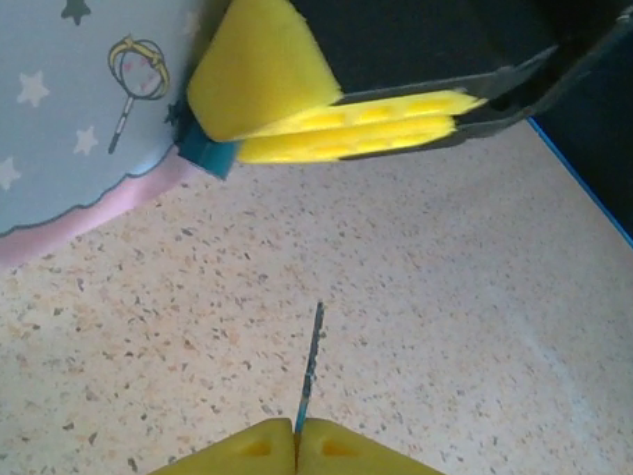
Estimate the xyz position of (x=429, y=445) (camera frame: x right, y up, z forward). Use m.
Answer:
(0.050, -0.093, 0.242)

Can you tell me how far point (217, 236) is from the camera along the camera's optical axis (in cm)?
23.4

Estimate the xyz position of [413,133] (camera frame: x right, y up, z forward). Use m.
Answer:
(0.026, 0.028, 0.150)

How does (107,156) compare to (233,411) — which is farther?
(233,411)

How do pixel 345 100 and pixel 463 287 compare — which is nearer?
pixel 345 100

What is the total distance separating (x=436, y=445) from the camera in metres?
0.244

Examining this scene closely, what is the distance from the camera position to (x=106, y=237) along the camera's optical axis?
0.198 metres

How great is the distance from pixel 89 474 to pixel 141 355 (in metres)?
0.042

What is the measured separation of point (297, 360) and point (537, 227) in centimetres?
34.1

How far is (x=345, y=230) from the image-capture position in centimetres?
29.8

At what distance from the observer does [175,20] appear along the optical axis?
0.402ft

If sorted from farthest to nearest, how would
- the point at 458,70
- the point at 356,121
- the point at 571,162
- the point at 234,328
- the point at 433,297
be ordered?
1. the point at 571,162
2. the point at 433,297
3. the point at 234,328
4. the point at 356,121
5. the point at 458,70

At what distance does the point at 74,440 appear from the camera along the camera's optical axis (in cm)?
15.0

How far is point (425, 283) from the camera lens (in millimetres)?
318

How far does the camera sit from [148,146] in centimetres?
13.7

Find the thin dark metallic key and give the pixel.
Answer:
(309, 362)

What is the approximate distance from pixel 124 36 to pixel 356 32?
4.9 cm

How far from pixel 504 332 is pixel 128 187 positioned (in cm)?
27.4

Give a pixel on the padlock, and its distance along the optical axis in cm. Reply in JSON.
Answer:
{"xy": [210, 158], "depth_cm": 13.6}
